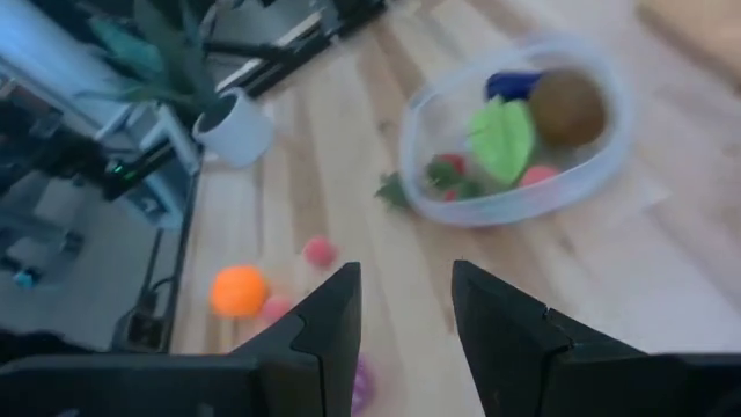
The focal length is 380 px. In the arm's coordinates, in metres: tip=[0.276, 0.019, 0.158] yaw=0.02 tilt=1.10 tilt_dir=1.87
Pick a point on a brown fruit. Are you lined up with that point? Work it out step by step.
Brown fruit: pixel (567, 103)
Spot straight below the gripper: (527, 397)
Offset right in the picture ≈ 0.082 m
Offset up in the picture ≈ 0.175 m
Picture right, in the arm's axes = (cos(yaw), sin(yaw)) = (cos(0.02), sin(0.02)) = (1.000, 0.020)
Picture up, in the arm's axes = (-sin(yaw), cos(yaw)) = (-0.020, 1.000)
Move = offset right * picture right + offset up * picture up = 0.082 * (1.000, 0.020) + 0.175 * (-0.020, 1.000) = (0.079, 0.177) m
New position = tip + move = (0.276, 0.019) + (0.079, 0.177) = (0.355, 0.196) m
Distance to move = sqrt(0.079^2 + 0.177^2) = 0.194 m
Lined up (within 0.02 m)? 0.194 >= 0.02, so no
